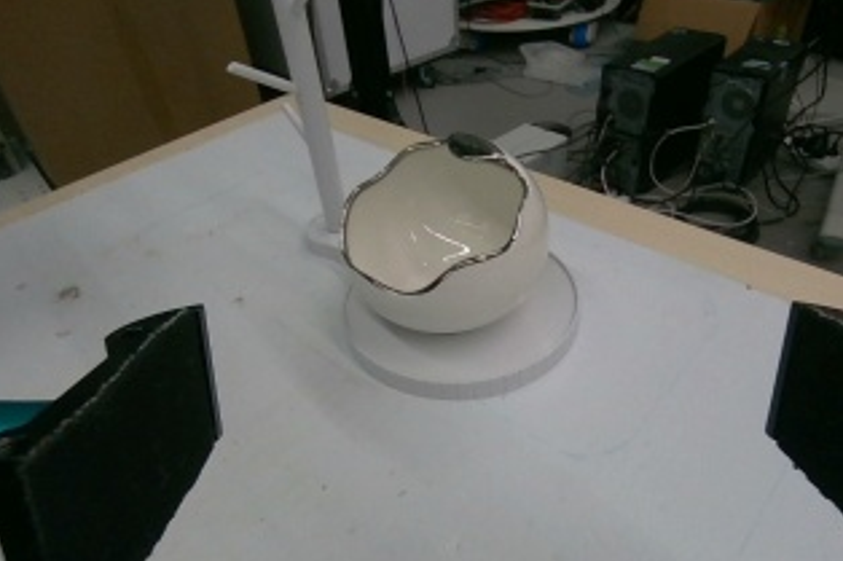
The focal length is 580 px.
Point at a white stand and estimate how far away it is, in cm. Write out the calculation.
Pixel: (473, 363)
Endpoints: (358, 357), (579, 315)
Span in the image = √((579 - 358)² + (357 - 315)²) = 225 px
Physical span ≈ 15.0 cm
Depth = focal length × physical span / span in the image = 580 × 15.0 / 225 = 38.7 cm
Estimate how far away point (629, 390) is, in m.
0.36
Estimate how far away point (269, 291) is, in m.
0.47
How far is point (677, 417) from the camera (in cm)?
33.7
